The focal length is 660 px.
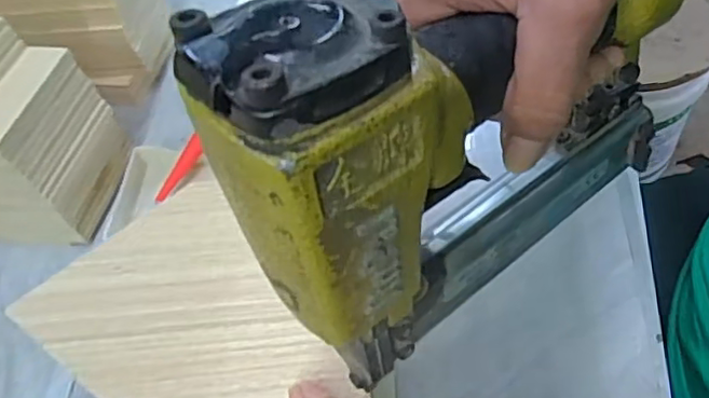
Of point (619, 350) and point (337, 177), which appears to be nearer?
point (337, 177)

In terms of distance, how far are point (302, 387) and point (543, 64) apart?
0.15 metres

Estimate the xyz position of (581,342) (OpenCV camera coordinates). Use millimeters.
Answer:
(122, 77, 339)

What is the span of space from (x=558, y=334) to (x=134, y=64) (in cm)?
34.6

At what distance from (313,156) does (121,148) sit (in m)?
0.34

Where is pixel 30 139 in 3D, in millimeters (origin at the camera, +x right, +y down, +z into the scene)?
(-164, -33, 384)

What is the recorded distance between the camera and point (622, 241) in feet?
1.19

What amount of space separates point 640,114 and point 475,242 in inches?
4.23

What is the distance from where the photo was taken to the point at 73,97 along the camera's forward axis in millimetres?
412

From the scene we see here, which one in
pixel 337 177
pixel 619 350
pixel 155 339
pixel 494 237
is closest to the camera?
pixel 337 177

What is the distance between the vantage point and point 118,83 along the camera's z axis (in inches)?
19.89

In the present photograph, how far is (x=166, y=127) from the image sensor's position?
504 mm

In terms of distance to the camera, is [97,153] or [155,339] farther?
[97,153]

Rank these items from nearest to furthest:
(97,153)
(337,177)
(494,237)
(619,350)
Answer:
(337,177) < (494,237) < (619,350) < (97,153)

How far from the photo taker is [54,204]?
1.333 feet

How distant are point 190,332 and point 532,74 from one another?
0.605 ft

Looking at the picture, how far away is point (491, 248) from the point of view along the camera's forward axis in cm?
25.1

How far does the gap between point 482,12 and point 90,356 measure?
0.697ft

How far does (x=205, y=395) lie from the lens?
27.6cm

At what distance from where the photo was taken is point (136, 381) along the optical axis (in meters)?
0.28

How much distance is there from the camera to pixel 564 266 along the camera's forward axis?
1.185 feet

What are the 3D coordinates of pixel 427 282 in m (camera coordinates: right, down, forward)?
(0.027, 0.029, 0.233)
